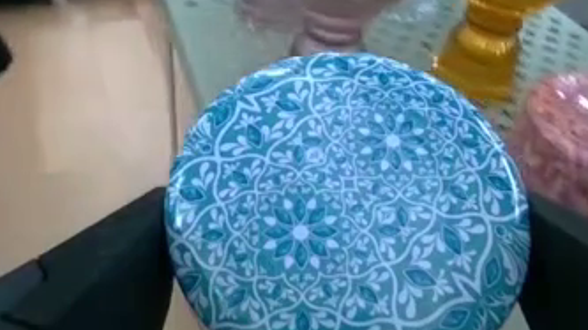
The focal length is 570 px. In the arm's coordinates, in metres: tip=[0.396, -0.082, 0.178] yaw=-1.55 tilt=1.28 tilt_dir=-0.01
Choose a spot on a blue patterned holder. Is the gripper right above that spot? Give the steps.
Blue patterned holder: at (346, 217)
Where the gripper would land: (349, 215)
Error right in the image ~ -0.003 m
Error up in the image ~ -0.013 m
Image right, in the arm's axes = (cos(yaw), sin(yaw)) = (cos(-1.55), sin(-1.55)) = (0.021, -1.000)
Image up, in the arm's axes = (-sin(yaw), cos(yaw)) = (1.000, 0.021)
Move = error right * image right + error up * image up = -0.003 * (0.021, -1.000) + (-0.013) * (1.000, 0.021) = (-0.013, 0.003) m
Target = tip + move = (0.396, -0.082) + (-0.013, 0.003) = (0.383, -0.079) m
Distance to move = sqrt((-0.013)**2 + 0.003**2) = 0.013 m
Lined up (within 0.02 m)? 0.013 < 0.02, so yes
